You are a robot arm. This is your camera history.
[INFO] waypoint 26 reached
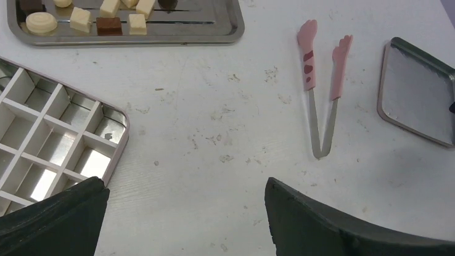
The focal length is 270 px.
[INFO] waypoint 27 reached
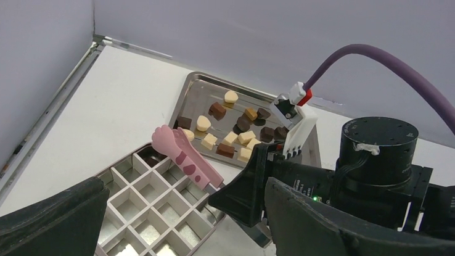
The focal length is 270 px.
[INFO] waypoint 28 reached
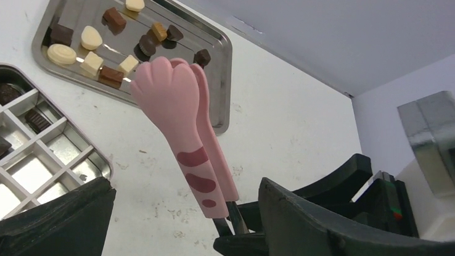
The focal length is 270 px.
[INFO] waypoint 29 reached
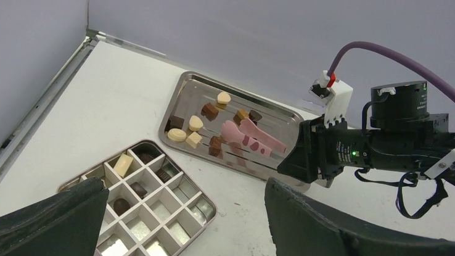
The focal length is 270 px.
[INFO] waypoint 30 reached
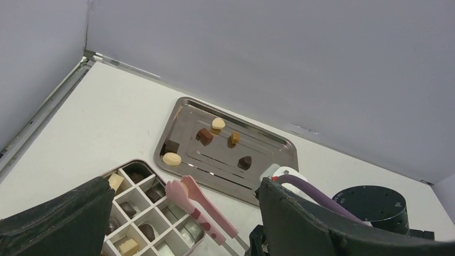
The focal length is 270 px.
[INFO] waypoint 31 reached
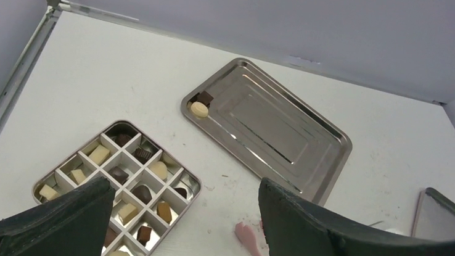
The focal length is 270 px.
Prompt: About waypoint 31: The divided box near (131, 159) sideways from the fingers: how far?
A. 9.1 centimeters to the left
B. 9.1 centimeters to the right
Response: A

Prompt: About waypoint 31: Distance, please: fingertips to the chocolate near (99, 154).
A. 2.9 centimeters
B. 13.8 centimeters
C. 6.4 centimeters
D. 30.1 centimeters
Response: D

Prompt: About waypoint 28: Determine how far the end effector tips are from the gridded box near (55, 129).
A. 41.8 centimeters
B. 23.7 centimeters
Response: B

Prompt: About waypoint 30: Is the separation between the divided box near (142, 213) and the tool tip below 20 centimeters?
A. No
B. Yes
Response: A

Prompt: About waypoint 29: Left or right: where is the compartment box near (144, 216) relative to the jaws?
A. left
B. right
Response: A

